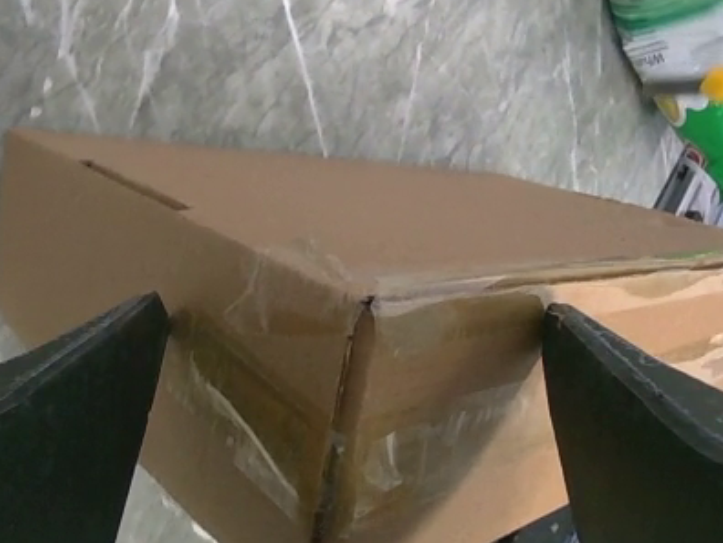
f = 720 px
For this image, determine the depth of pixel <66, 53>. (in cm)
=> approx. 26.1 cm
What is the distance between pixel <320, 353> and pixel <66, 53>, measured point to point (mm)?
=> approx. 198 mm
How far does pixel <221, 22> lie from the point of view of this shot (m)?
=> approx. 0.303 m
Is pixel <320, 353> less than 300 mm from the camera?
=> yes
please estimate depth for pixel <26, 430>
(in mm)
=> approx. 95 mm
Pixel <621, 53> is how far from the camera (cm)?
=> approx. 53.8 cm
